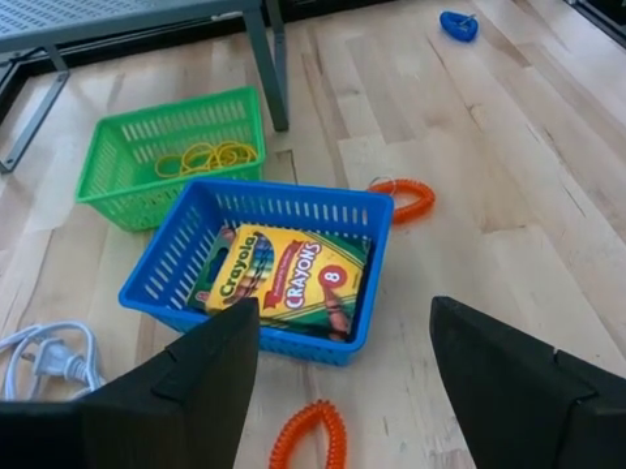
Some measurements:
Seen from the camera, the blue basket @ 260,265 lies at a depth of 11.2 inches.
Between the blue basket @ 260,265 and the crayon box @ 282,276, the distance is 0.8 inches.
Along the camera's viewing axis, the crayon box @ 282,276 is 10.8 inches out.
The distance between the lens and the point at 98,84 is 21.9 inches.
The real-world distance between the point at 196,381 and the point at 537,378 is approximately 2.1 inches.
